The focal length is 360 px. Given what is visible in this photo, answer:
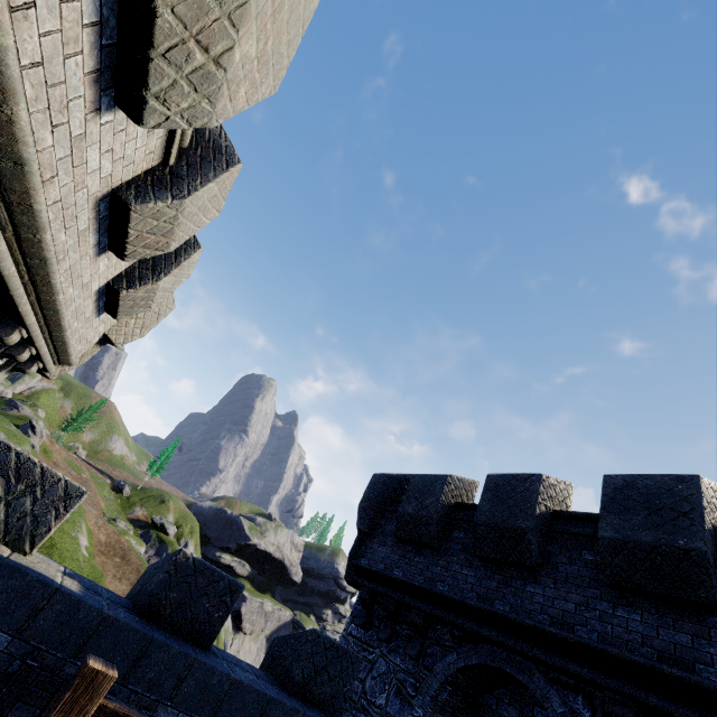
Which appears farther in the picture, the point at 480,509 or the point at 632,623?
the point at 480,509

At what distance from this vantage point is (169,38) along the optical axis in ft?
8.45

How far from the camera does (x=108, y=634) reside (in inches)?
183

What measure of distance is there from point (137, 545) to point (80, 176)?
55.6 metres

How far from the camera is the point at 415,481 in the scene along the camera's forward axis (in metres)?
10.2

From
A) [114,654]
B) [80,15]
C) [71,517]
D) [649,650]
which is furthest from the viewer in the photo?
[71,517]

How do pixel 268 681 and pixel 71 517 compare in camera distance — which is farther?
pixel 71 517

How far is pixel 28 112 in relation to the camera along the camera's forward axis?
253 centimetres

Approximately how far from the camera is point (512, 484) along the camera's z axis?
780 cm

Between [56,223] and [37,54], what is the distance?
75.3 inches

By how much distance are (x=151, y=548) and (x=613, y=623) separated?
59417mm

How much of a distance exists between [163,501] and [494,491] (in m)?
68.6

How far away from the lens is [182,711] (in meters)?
4.88

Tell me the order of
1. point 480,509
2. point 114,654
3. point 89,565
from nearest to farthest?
point 114,654 < point 480,509 < point 89,565

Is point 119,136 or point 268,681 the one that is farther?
point 268,681

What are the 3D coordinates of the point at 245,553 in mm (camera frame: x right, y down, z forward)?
(-21886, 38001, 69688)

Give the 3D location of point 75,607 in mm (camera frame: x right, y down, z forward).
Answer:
(-3585, 3159, 4543)

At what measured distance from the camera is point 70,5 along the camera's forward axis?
2.20 m

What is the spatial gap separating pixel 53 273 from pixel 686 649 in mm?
9386

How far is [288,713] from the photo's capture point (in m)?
5.59

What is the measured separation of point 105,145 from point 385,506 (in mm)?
10659

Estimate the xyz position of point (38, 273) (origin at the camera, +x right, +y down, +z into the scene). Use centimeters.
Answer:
(-378, -100, 424)

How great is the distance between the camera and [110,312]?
6918 mm
